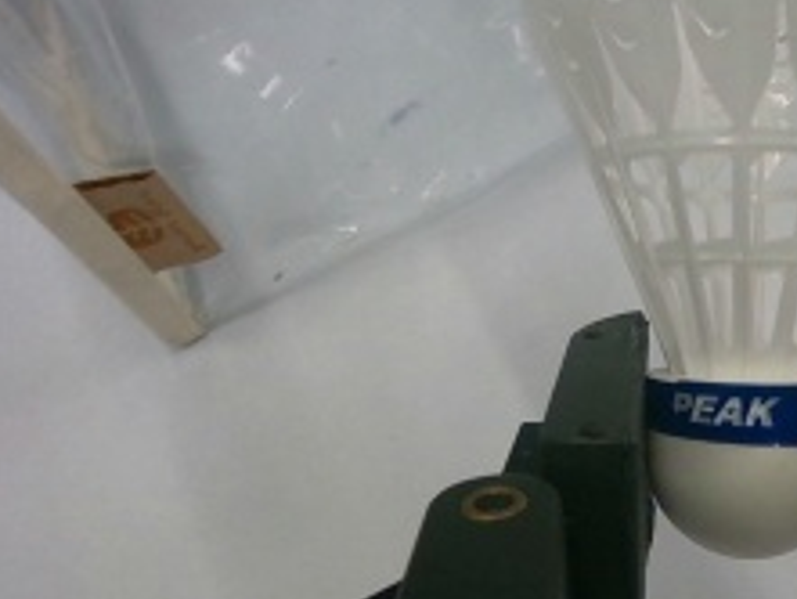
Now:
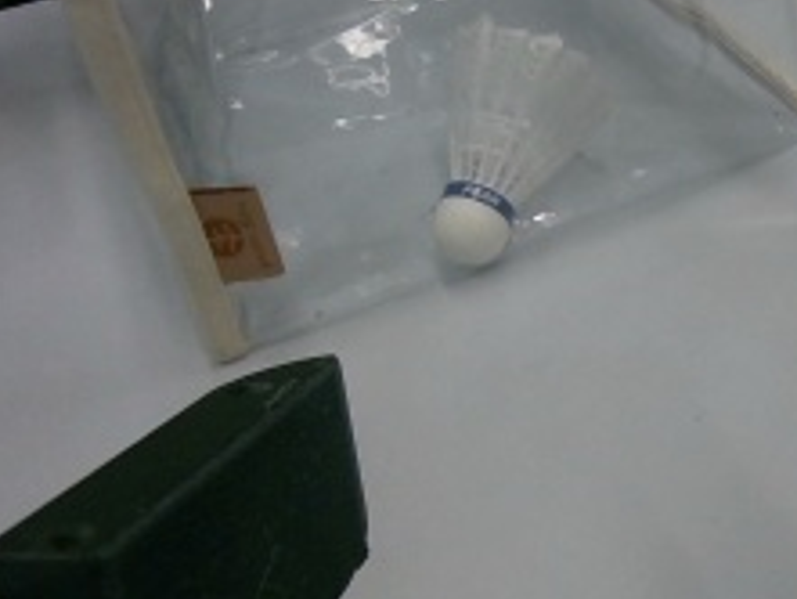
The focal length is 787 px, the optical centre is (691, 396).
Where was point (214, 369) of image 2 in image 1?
[174, 355]
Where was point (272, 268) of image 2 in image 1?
[206, 250]
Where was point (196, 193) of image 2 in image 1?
[84, 186]
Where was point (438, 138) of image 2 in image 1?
[392, 7]
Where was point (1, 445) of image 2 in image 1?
out of view
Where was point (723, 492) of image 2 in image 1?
hidden
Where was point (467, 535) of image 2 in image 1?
hidden
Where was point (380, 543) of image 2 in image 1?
[375, 575]
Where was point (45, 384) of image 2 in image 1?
out of view
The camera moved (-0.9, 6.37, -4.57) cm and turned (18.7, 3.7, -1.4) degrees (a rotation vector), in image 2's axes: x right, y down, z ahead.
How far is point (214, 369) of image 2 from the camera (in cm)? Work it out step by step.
Same point in image 1: (174, 355)
Lens distortion: small
Corrected for the turn = (174, 355) rotated by (-18.7, -3.7, 1.4) degrees = (75, 607)
Parallax in y = 607 - 369 = 238 px
Pixels from centre = 607 - 396 = 211 px
Depth = (focal length * move down - pixels from centre * move ahead) / parallax = (787 * 6.37 - 211 * (-4.57)) / 238 = (5013.19 - (-964.27)) / 238 = 5977.46 / 238 = 25.1 cm
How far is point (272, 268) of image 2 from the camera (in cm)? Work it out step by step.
Same point in image 1: (206, 250)
Lens distortion: small
Corrected for the turn = (206, 250) rotated by (-18.7, -3.7, 1.4) degrees = (139, 496)
Parallax in y = 496 - 268 = 228 px
Pixels from centre = 496 - 396 = 100 px
Depth = (focal length * move down - pixels from centre * move ahead) / parallax = (787 * 6.37 - 100 * (-4.57)) / 228 = (5013.19 - (-457)) / 228 = 5470.19 / 228 = 24.0 cm
